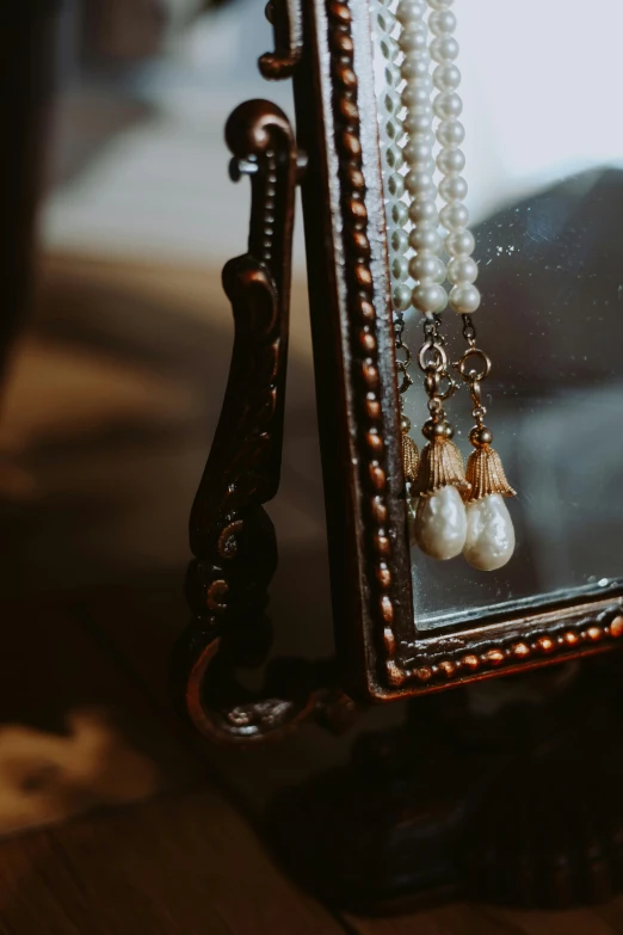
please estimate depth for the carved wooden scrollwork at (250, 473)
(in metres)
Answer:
~0.275 m
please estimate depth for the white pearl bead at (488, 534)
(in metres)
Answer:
~0.279 m
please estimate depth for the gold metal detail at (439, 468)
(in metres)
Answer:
~0.274 m
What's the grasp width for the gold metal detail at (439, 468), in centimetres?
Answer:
~1.0 cm
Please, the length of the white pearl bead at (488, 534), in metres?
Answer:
~0.015 m
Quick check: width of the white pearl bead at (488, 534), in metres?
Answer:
~0.009 m
